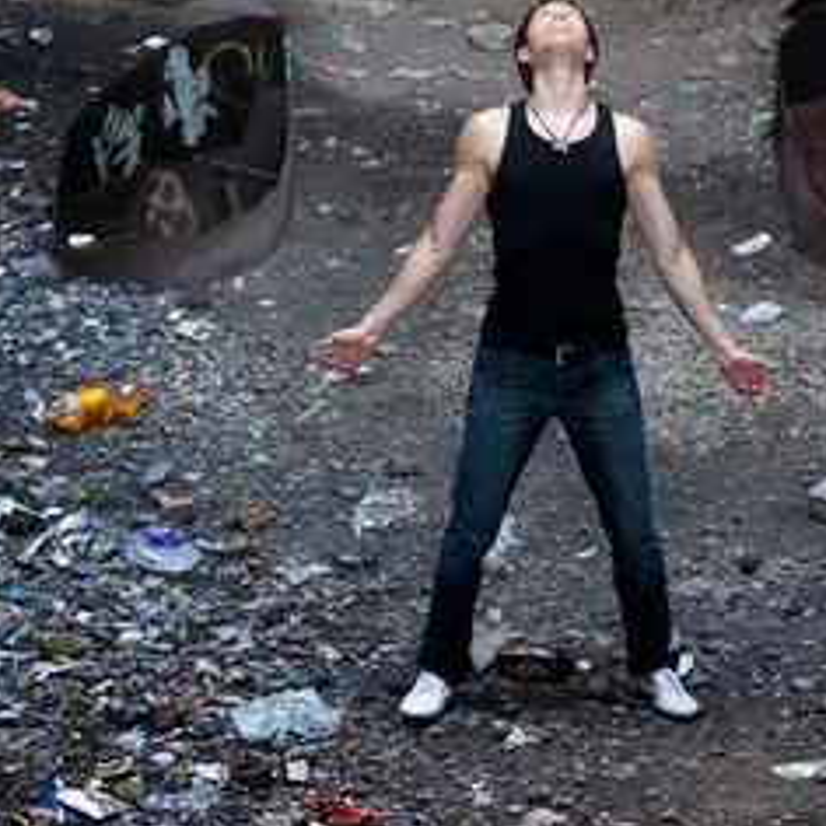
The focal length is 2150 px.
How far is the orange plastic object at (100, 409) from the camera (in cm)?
681.2
